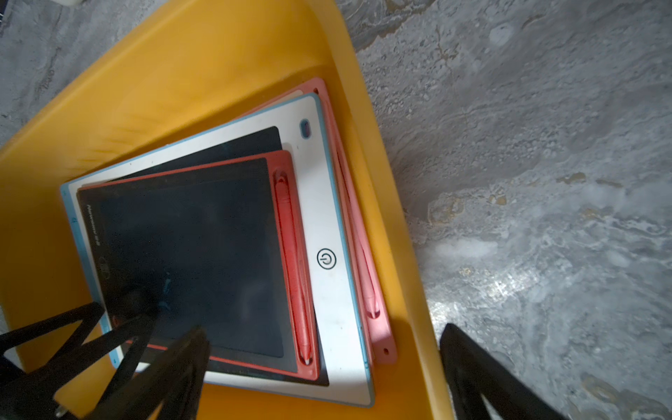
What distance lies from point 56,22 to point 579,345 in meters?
0.52

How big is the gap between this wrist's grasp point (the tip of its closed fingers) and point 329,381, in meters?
0.07

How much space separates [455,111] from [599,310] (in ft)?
0.42

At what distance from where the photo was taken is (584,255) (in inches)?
5.04

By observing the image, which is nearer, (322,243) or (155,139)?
(322,243)

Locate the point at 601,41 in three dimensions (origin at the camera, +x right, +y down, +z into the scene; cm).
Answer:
(13.5, -7.6, 11.6)

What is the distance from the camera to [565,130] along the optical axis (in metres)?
0.12

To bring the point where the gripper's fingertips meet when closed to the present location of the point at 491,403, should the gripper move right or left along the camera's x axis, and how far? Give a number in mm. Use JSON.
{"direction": "right", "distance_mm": 50}

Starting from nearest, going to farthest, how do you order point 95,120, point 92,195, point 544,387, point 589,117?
point 589,117
point 544,387
point 95,120
point 92,195

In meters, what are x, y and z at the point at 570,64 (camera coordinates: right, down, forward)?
(0.125, -0.068, 0.121)

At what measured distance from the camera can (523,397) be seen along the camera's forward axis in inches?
2.51

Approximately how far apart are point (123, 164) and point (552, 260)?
303mm

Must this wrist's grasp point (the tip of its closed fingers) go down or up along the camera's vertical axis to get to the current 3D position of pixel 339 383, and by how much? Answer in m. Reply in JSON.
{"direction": "down", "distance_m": 0.049}

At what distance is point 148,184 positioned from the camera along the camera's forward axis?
6.96 inches

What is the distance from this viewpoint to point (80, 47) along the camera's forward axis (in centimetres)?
24.1

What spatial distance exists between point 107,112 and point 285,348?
0.19 m

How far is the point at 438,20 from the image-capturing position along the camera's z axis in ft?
0.45

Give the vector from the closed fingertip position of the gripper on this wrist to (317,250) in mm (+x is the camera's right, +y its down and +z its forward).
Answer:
(-6, -27, 39)

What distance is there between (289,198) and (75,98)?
150 mm

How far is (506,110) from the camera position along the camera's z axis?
132 mm

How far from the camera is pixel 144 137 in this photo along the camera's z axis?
20.1 cm

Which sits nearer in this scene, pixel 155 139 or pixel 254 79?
pixel 254 79

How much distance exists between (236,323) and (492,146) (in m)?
0.19

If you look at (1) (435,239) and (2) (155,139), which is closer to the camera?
(1) (435,239)

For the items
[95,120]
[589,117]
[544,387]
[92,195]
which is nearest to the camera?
[589,117]

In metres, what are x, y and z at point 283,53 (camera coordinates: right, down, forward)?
(-0.027, -0.089, 0.146)

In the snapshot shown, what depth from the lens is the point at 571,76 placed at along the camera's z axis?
12.1 centimetres
